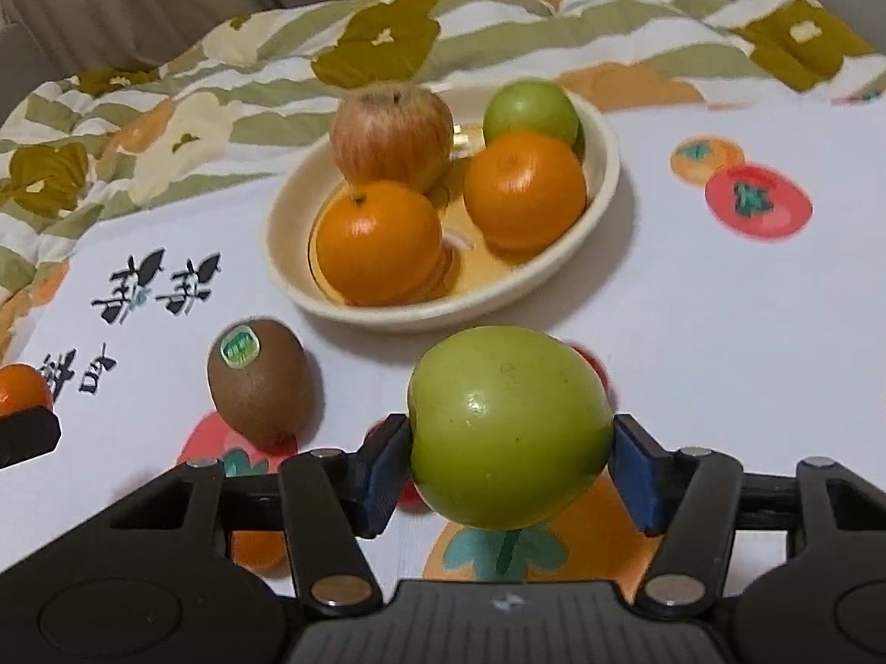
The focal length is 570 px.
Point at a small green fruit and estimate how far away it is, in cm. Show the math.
Location: (530, 113)
Opposite edges: (486, 109), (579, 117)
Apparent span = √((579 - 486)² + (117 - 109)²) = 93 px
True span ≈ 5.1 cm
Depth = focal length · true span / apparent span = 570 · 5.1 / 93 = 31.3 cm
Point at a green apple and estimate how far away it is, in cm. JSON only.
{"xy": [509, 425], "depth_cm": 11.9}
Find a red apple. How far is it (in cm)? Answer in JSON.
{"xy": [393, 140], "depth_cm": 28.6}
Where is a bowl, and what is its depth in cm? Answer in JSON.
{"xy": [597, 189], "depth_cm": 27.8}
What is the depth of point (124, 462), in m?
0.252
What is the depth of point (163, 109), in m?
0.963
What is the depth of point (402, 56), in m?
0.859
